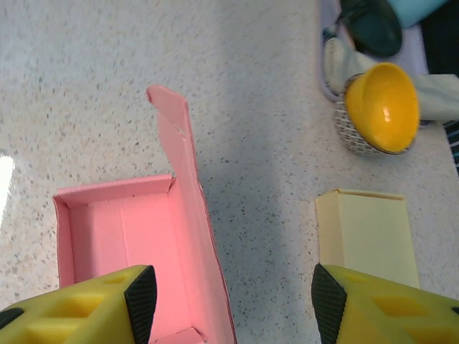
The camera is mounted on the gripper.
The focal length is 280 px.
If the pale yellow folded box at (366, 236) were pushed directly away from the centre of the photo, which way would it move in the image, right or left?
right
Cropping away the half of the image with the pale yellow folded box at (366, 236), which half would be kept, left or right?
left
